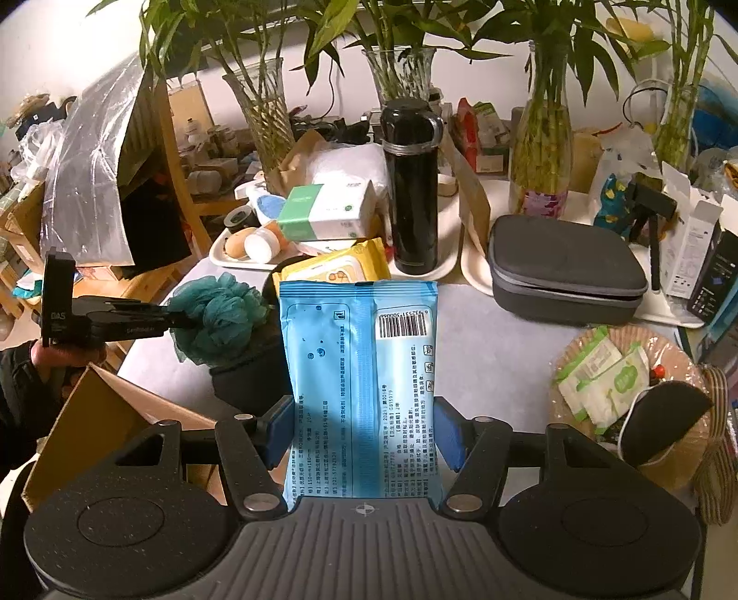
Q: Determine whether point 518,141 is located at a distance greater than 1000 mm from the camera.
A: No
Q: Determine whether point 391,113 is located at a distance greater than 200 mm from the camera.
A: Yes
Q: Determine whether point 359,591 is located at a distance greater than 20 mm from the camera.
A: Yes
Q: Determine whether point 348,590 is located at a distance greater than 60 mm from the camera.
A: No
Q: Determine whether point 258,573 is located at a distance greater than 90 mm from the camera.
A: No
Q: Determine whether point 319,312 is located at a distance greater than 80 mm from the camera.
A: Yes
